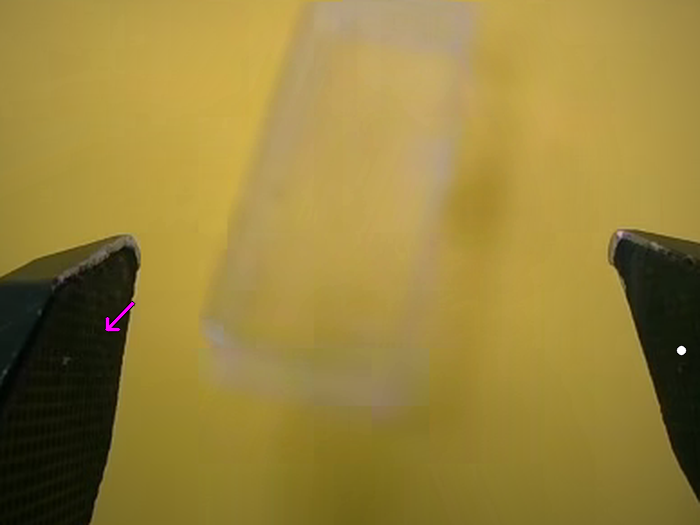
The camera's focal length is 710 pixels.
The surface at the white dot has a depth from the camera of 9 cm.
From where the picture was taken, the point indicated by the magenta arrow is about 9 cm away.
